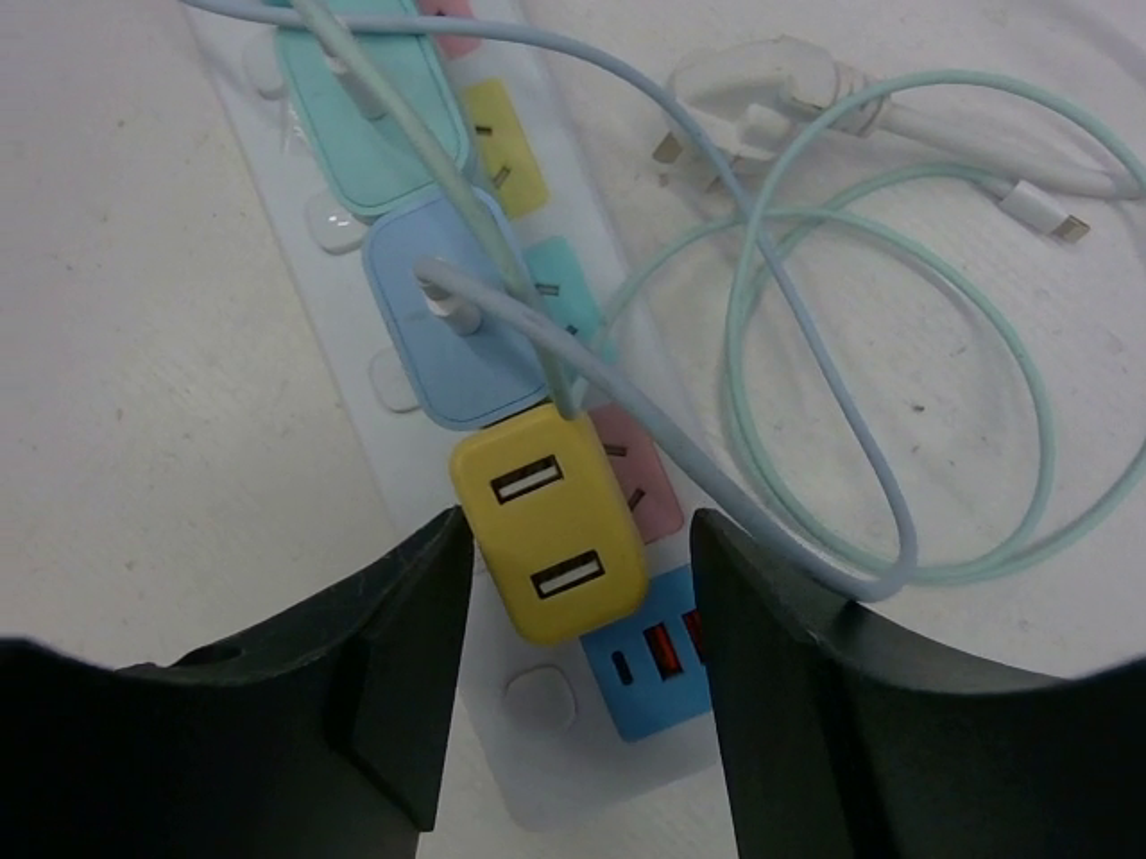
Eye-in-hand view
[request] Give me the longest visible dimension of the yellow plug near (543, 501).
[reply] close to 40 mm
